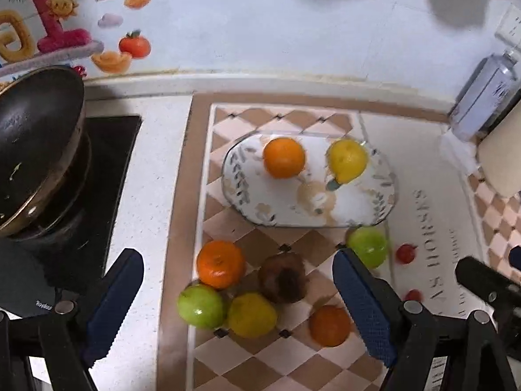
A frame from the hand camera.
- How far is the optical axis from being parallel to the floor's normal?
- around 26 degrees
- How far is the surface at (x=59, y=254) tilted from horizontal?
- around 1 degree
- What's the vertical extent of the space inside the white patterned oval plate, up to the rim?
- around 1.9 centimetres
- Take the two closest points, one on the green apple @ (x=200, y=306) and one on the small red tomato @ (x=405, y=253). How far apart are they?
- around 25.9 centimetres
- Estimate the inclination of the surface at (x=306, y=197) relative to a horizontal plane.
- around 1 degree
